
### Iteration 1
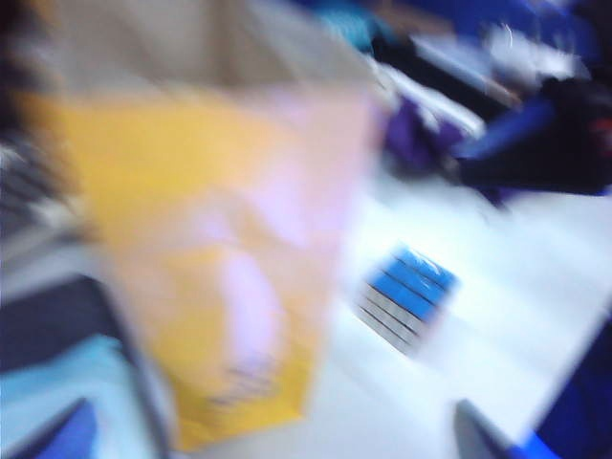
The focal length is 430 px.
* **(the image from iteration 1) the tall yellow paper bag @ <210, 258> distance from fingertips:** 3 in

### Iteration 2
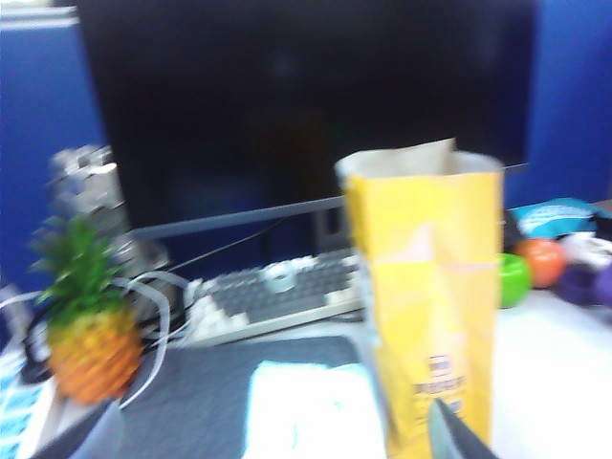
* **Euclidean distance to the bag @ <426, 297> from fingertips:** 11 in
